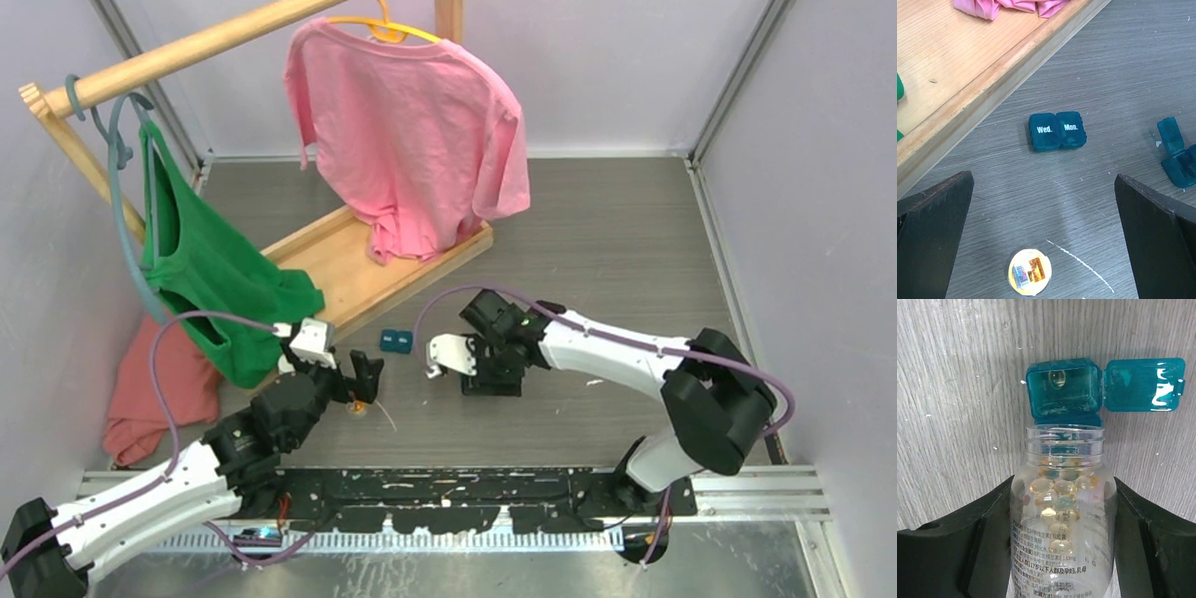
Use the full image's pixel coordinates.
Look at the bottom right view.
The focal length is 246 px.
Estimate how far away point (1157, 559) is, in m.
0.065
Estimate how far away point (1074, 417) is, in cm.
13.7
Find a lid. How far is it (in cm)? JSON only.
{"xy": [1142, 385], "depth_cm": 12.6}
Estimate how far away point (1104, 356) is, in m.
0.143
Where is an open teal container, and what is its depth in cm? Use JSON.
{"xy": [1061, 389], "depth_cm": 12.8}
